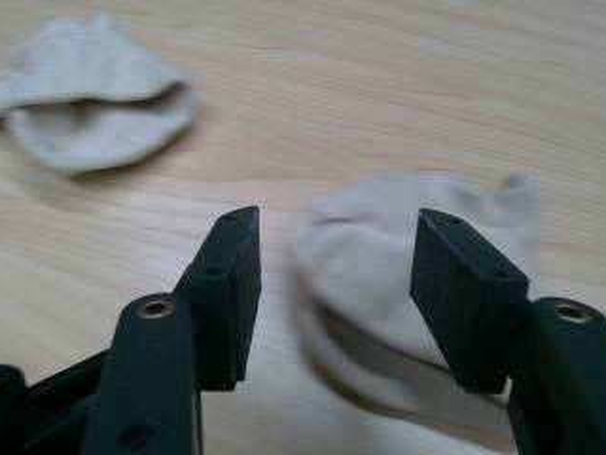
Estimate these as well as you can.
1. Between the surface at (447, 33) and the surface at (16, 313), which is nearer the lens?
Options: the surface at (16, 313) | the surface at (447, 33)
the surface at (16, 313)
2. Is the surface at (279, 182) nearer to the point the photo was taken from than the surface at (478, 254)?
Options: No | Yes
No
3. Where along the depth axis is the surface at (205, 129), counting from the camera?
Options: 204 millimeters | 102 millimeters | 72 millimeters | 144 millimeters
204 millimeters
